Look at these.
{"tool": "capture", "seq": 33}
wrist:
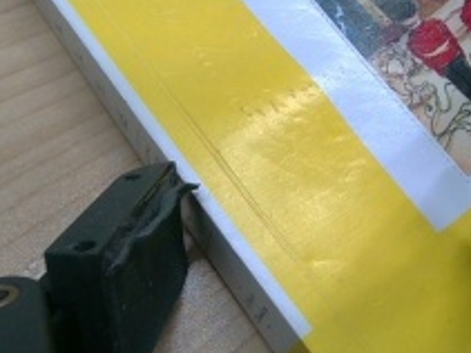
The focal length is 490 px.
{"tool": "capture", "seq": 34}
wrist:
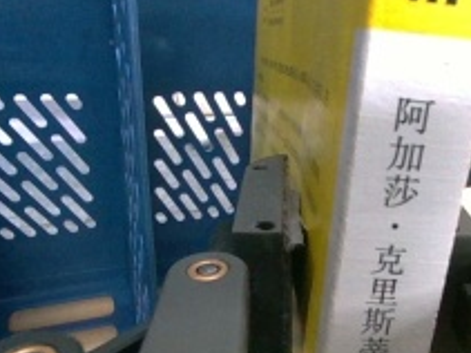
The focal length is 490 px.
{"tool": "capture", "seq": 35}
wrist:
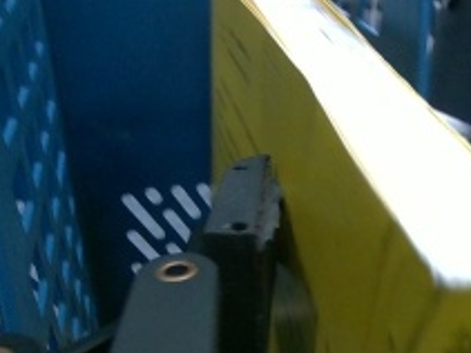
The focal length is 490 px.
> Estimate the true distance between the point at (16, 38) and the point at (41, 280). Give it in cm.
Measured point to point, the point at (16, 38) and the point at (41, 280) are 5.8 cm apart.
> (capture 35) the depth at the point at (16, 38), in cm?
The point at (16, 38) is at a depth of 12.6 cm.
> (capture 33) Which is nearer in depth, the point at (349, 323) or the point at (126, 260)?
Comparing the point at (349, 323) with the point at (126, 260), the nearer to the camera is the point at (126, 260).
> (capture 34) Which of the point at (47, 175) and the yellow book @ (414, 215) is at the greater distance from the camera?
Between the point at (47, 175) and the yellow book @ (414, 215), the object deeper in the scene is the point at (47, 175).
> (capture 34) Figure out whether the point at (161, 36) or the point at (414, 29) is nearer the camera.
In the comparison between the point at (414, 29) and the point at (161, 36), the closer to the camera is the point at (414, 29).
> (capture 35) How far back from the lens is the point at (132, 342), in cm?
The distance between the lens and the point at (132, 342) is 6.1 cm.
